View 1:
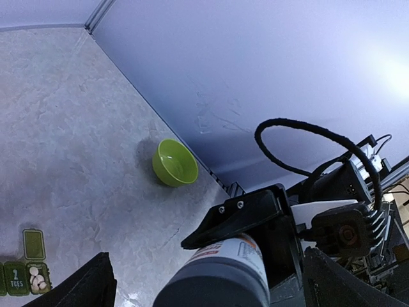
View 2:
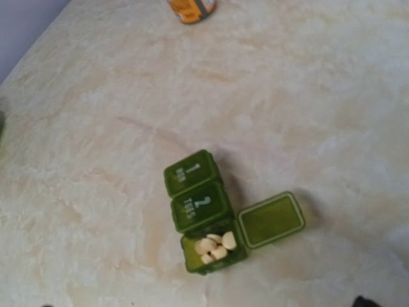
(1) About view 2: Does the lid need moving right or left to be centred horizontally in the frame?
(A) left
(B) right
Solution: (A) left
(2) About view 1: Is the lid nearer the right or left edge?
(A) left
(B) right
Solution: (A) left
